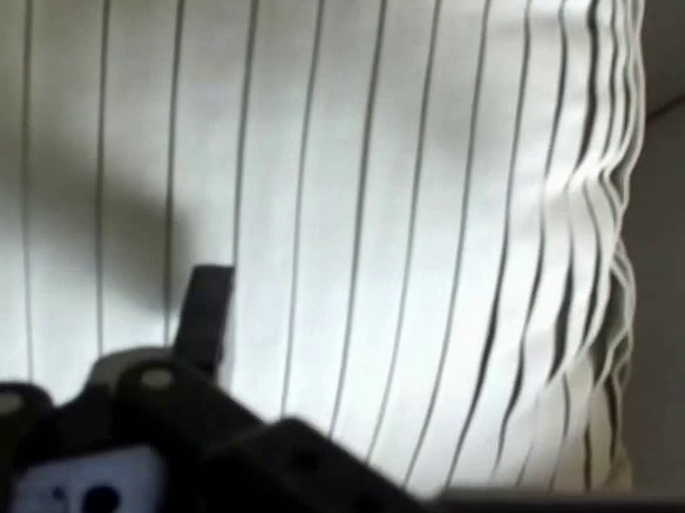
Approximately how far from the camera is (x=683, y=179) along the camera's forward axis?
0.40 meters

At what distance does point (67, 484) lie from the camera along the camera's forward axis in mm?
109

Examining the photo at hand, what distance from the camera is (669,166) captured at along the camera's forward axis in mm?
404

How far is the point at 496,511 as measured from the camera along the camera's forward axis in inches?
3.78

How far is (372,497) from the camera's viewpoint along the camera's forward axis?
0.09 meters

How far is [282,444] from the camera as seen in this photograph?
9.6 centimetres

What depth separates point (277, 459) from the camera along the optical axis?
0.304ft

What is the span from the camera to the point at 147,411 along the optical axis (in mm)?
108

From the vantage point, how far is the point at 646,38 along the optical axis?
1.402 ft
